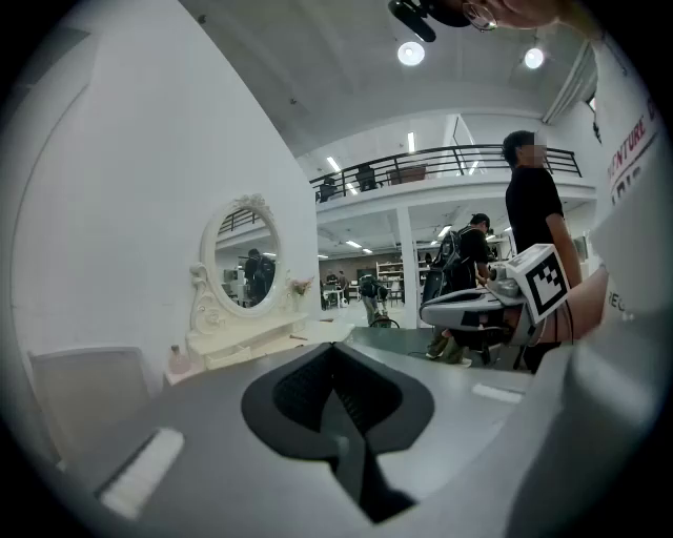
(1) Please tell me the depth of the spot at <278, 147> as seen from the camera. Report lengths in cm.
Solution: 108.8 centimetres
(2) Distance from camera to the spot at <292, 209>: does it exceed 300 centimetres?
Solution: no
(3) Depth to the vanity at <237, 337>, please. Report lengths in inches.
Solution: 24.1 inches
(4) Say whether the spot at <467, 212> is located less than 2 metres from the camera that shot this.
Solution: no
